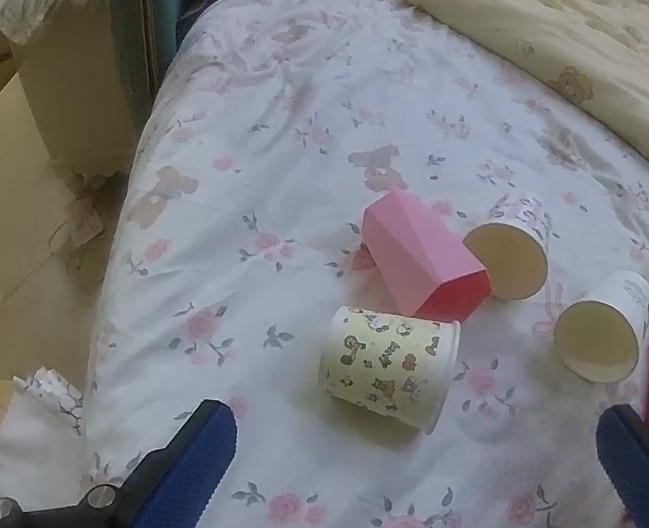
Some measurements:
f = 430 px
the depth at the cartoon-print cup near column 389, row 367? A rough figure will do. About 220 millimeters.
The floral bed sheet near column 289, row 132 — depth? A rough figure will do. About 406 millimeters.
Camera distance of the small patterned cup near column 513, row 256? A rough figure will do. About 289 millimeters.
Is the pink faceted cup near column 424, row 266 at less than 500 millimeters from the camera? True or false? True.
